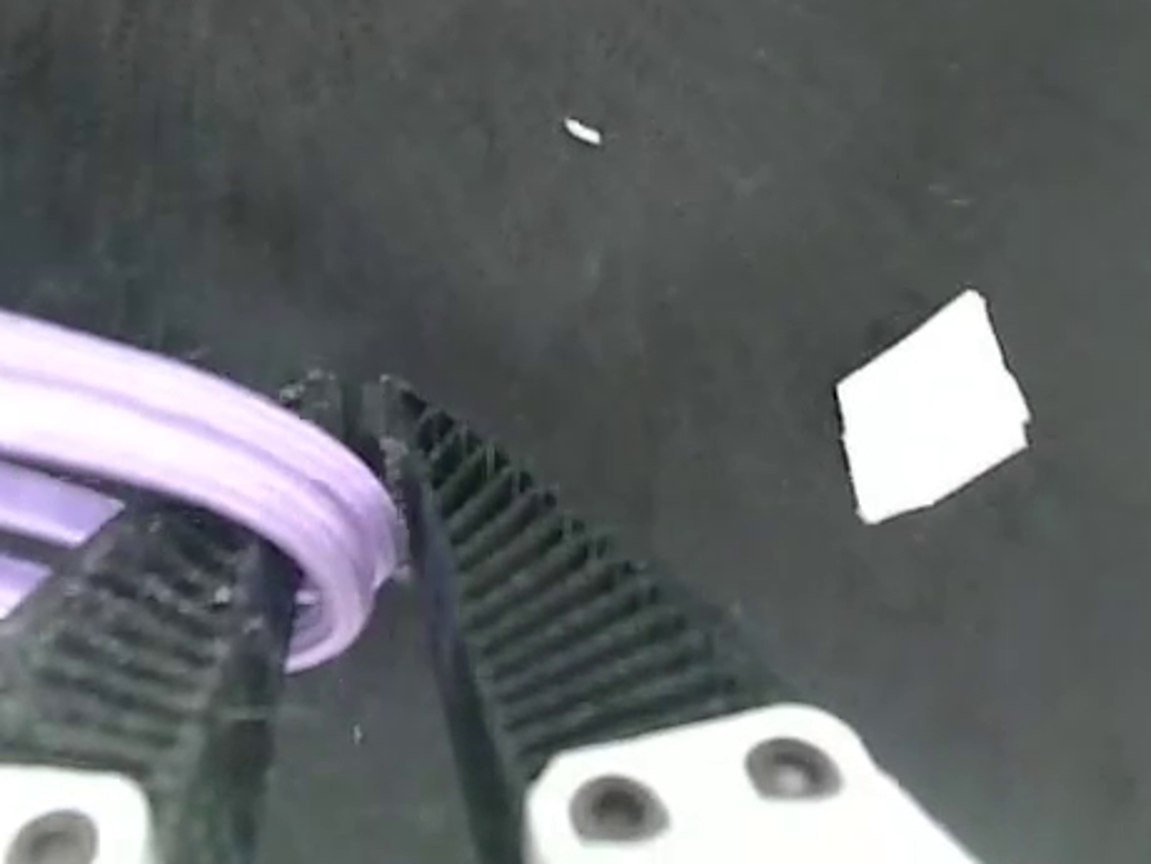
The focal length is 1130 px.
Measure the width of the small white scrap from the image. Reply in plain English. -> It measures about 2.4 centimeters.
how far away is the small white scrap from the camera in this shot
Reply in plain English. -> 14.5 centimeters.
